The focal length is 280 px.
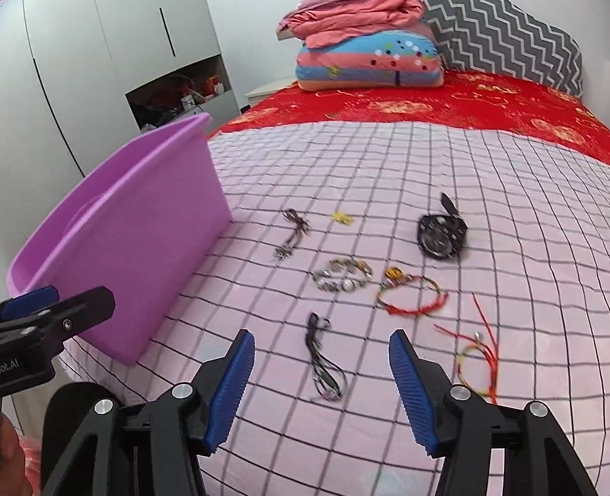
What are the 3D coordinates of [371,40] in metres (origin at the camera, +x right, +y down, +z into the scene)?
(0.252, -0.854, 0.890)

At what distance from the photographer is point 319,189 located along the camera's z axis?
49.2 cm

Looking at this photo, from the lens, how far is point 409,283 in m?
0.309

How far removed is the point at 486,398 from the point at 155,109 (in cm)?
247.2

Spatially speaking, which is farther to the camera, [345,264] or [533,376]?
[345,264]

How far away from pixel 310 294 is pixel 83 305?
0.838ft

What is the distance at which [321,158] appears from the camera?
1.926 feet

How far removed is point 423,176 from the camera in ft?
1.545

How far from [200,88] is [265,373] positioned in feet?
8.869

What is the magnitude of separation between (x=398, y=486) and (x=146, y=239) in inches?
14.43

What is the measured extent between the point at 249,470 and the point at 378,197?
414 millimetres

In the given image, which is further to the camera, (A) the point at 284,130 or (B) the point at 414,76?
(B) the point at 414,76

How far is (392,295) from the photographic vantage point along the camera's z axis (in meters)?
0.303

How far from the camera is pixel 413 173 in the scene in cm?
48.2

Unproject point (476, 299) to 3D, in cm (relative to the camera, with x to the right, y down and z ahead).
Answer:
(19.1, 5.5, 26.7)

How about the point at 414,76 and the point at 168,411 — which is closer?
the point at 168,411

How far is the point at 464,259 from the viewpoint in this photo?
1.032 feet

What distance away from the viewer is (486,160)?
1.579 feet

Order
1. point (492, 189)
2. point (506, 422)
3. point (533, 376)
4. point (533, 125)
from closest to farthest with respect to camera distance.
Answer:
1. point (506, 422)
2. point (533, 376)
3. point (492, 189)
4. point (533, 125)

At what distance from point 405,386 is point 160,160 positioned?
32.8 centimetres

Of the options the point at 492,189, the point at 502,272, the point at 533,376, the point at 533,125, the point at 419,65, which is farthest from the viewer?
the point at 419,65

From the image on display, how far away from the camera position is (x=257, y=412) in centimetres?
23.7

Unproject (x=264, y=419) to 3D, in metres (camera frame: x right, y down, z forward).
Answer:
(-0.042, 0.162, 0.230)
